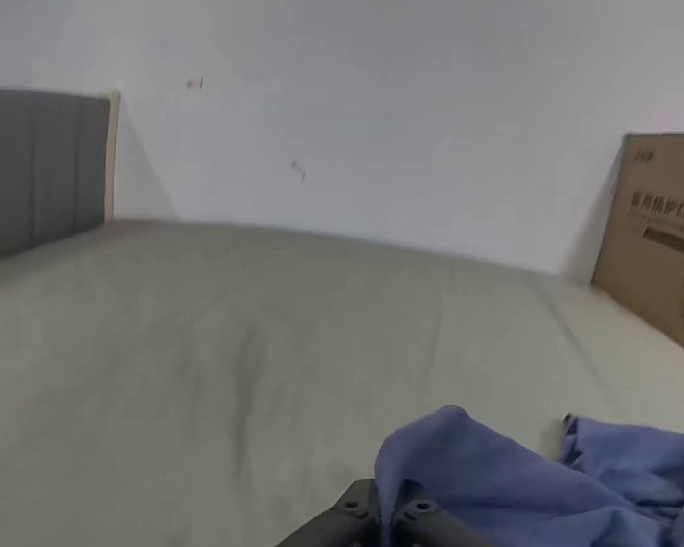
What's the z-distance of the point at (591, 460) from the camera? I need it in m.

0.205 metres

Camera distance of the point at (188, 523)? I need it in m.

0.162 metres

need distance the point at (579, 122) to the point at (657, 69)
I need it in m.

0.403 metres

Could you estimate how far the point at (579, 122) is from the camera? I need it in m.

0.893 metres

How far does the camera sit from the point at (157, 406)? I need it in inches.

9.9 inches

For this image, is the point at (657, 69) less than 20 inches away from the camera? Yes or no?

no

